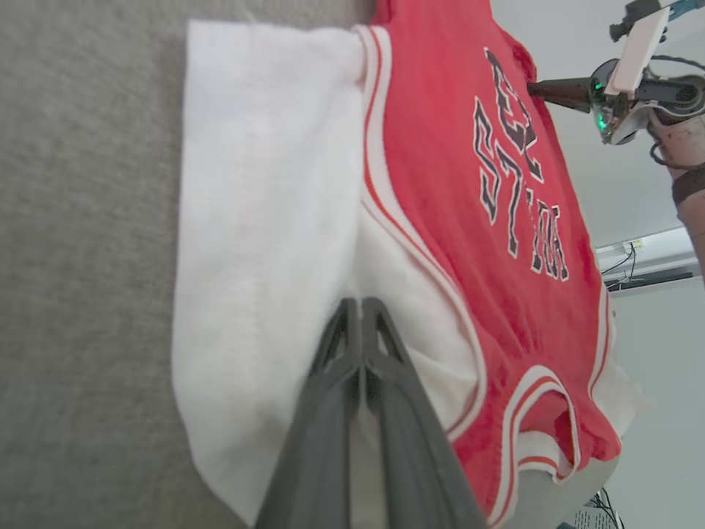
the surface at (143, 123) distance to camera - 8.2 centimeters
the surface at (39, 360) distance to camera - 6.6 centimeters
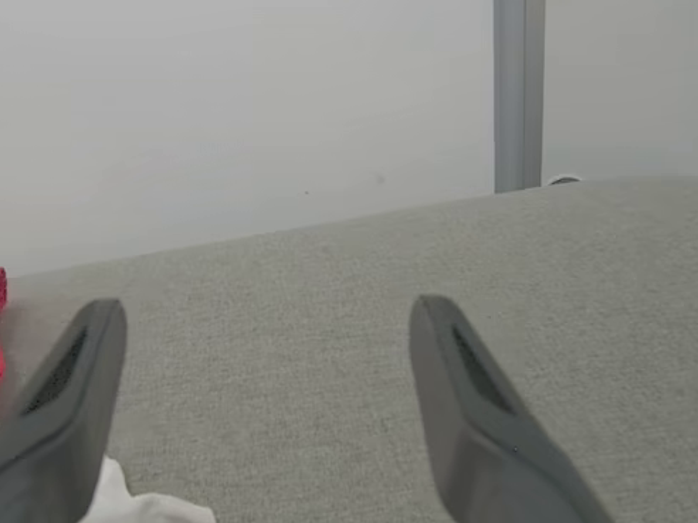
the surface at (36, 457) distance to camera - 7.7 centimeters
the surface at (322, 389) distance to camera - 29.8 centimeters
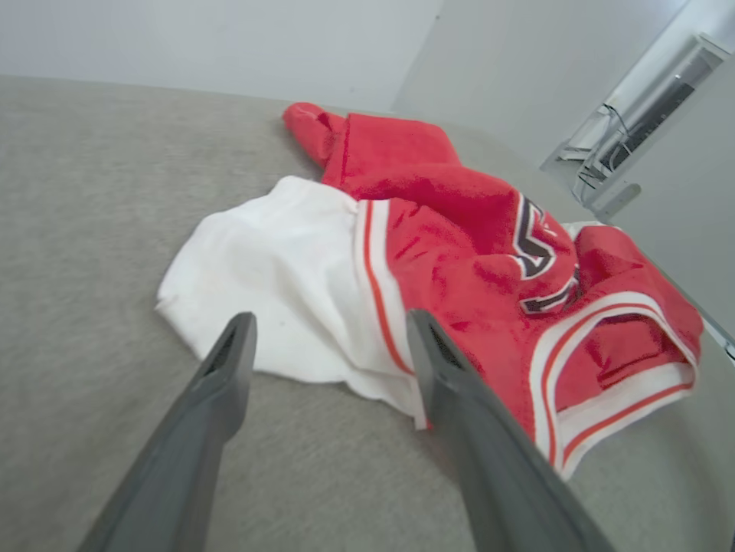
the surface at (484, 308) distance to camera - 20.1 centimeters
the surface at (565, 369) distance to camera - 20.9 centimeters
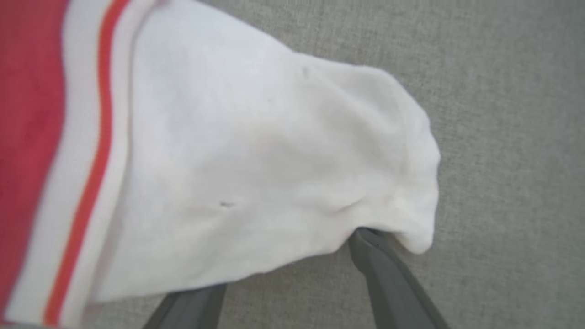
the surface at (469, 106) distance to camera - 10.2 centimeters
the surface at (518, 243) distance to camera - 9.9 centimeters
